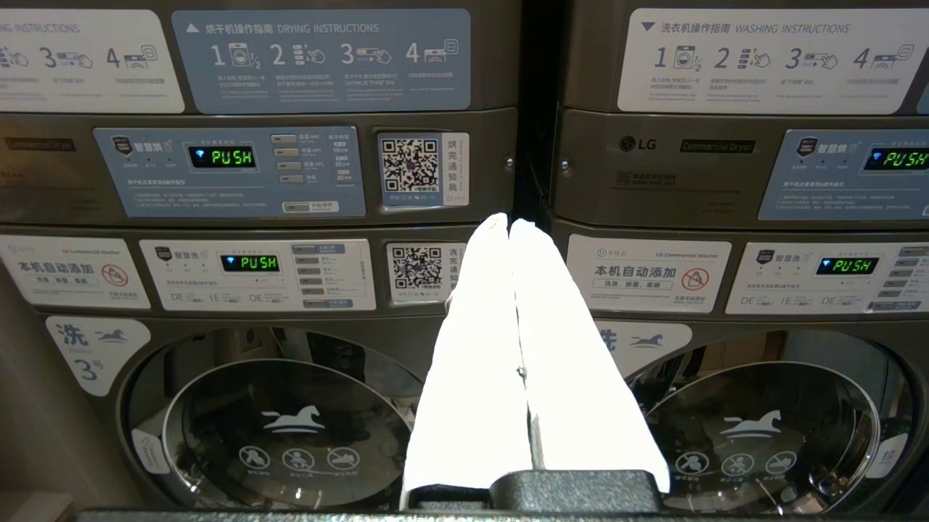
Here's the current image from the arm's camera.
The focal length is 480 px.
Quick check: width of the QR sticker seen at (408, 153)? Report lengths in meters. Tell me briefly. About 0.062 m.
Depth of the QR sticker seen at (408, 153) from the viewer? Report lengths in meters. Tell me briefly. Approximately 0.529 m.
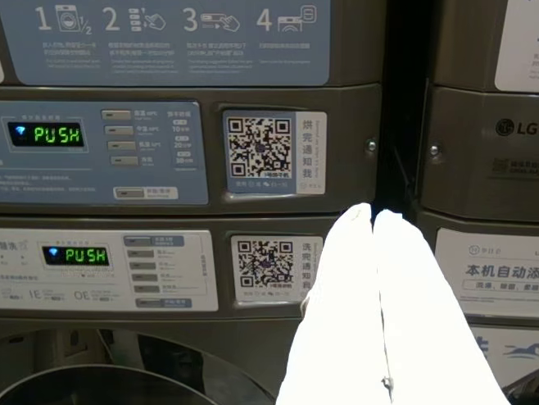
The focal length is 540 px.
Depth of the QR sticker seen at (259, 135) from the viewer? Report lengths in meters. Tell me briefly. Approximately 0.529 m.
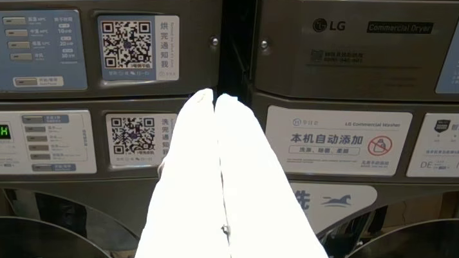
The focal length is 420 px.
Depth of the QR sticker seen at (125, 33) from the viewer? Report lengths in meters. Tell me briefly. Approximately 0.528 m.
